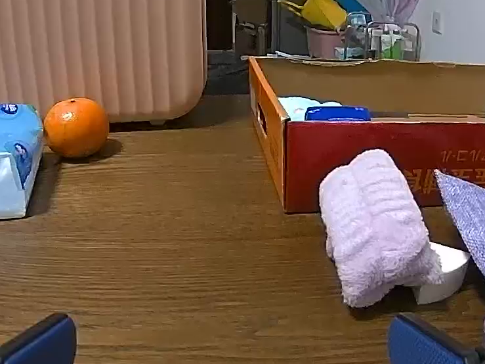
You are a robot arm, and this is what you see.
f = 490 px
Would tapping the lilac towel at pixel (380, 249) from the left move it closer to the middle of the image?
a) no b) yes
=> a)
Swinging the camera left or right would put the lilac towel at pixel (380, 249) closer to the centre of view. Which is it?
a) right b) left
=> a)
